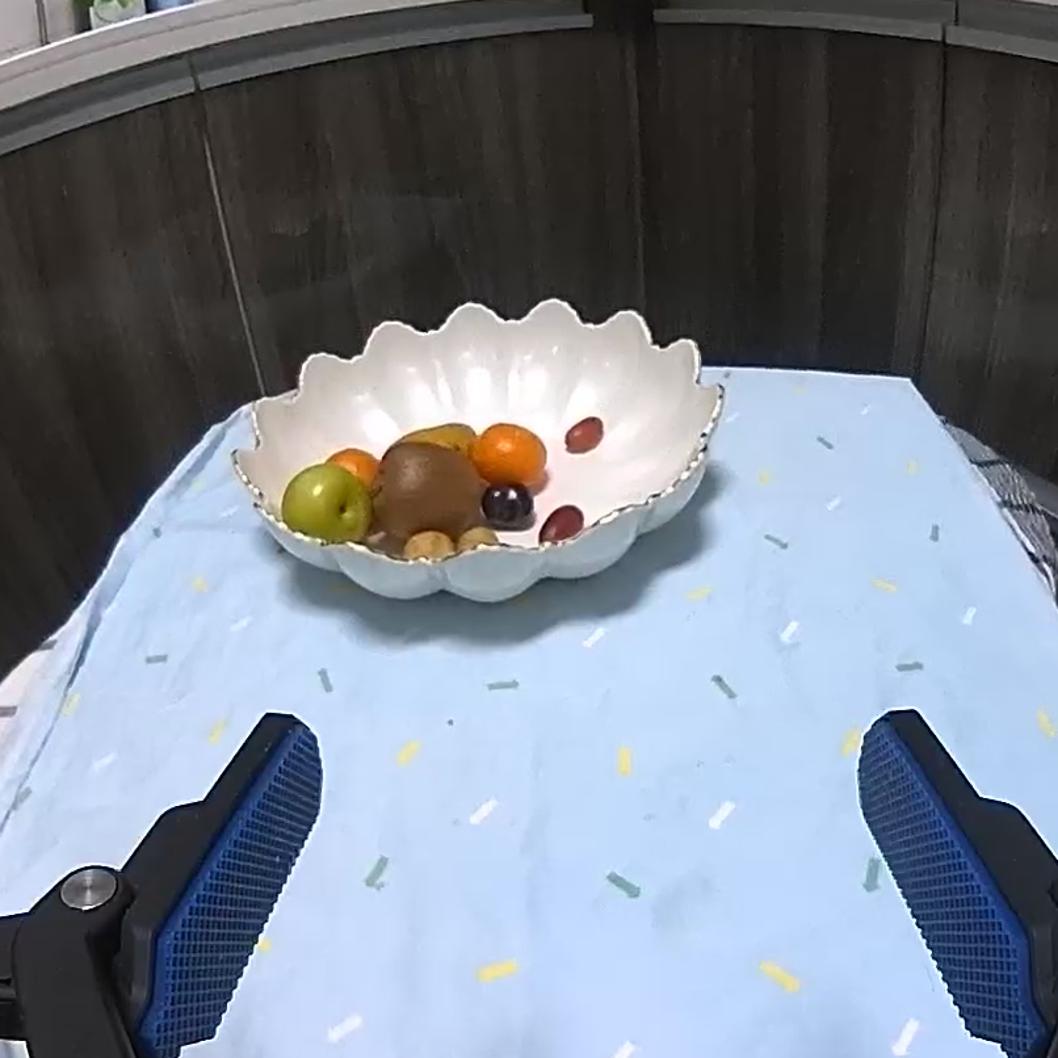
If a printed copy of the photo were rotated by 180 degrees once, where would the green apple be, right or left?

right

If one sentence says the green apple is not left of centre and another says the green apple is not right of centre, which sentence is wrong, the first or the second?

the first

